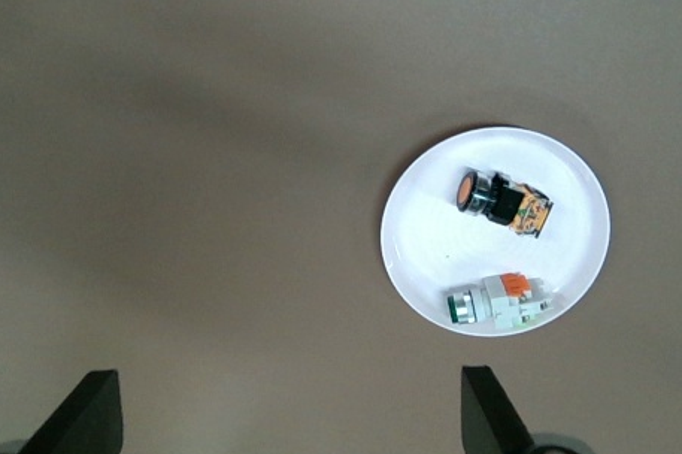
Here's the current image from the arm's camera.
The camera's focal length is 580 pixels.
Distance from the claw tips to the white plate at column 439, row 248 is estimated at 14 inches.
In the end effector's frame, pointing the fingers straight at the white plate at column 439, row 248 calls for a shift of 4 inches to the right and 2 inches down.
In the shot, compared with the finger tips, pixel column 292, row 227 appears higher.
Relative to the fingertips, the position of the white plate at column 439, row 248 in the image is higher.
